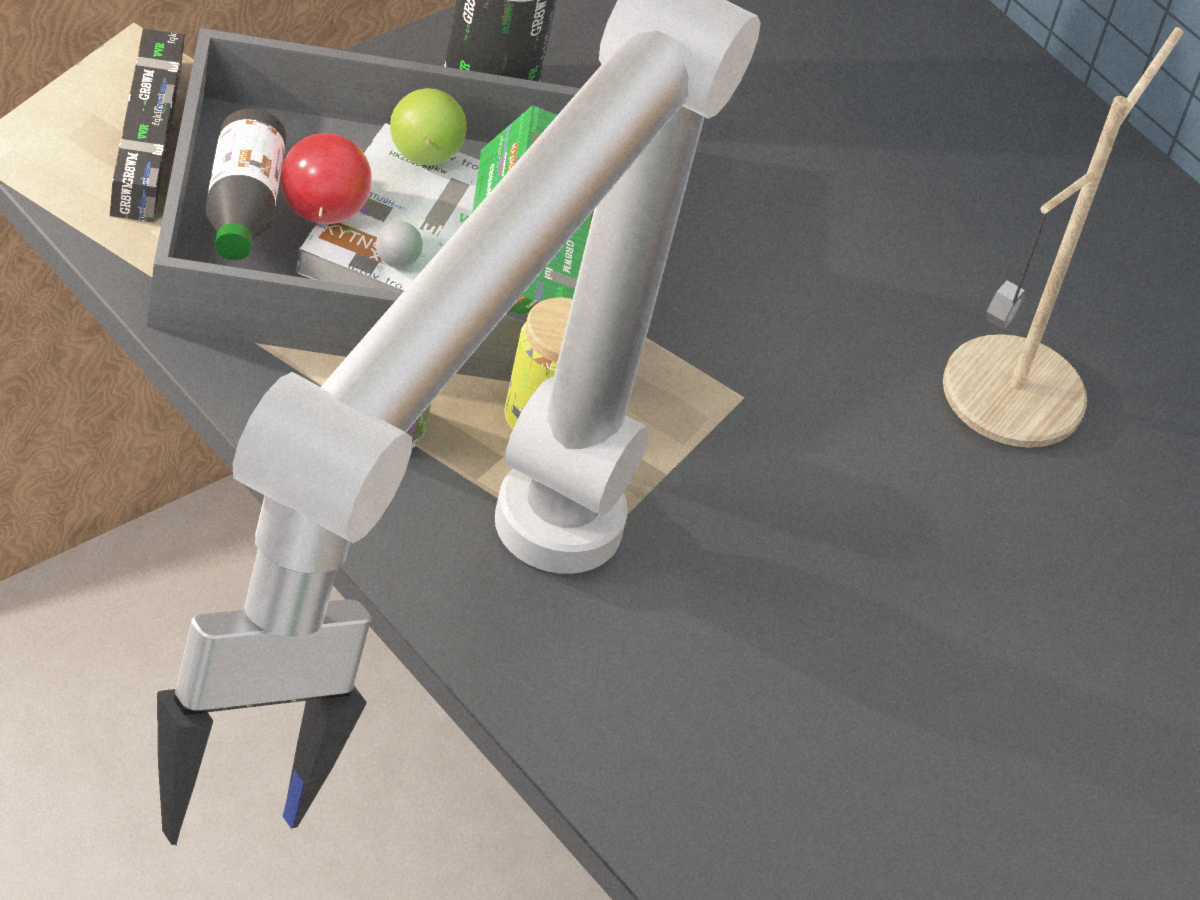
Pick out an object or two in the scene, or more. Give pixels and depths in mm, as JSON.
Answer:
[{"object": "bottle", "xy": [245, 180], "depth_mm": 2941}, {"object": "ball", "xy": [399, 244], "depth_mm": 2971}]

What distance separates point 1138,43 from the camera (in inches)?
129.53

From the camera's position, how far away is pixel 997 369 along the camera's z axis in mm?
3065

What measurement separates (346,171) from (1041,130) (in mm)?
720

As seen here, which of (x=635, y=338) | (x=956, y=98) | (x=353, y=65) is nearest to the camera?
(x=635, y=338)

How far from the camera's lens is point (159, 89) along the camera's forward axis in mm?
3085

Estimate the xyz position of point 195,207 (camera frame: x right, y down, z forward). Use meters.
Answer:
(-0.351, -0.211, 3.052)

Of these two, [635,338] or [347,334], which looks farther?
[347,334]

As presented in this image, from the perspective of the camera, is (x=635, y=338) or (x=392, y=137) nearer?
(x=635, y=338)

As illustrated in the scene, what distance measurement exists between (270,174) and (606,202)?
1.534ft

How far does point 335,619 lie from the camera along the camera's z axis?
2.351 metres

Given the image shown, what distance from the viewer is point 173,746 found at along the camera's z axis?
2336 millimetres

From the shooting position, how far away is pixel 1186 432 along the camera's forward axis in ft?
10.077

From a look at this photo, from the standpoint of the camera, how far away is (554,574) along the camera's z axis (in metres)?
2.841

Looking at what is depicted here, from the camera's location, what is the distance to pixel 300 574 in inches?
90.15

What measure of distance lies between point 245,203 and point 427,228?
182mm

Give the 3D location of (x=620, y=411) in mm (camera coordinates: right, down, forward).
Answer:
(16, -30, 2747)

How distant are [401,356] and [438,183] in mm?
806
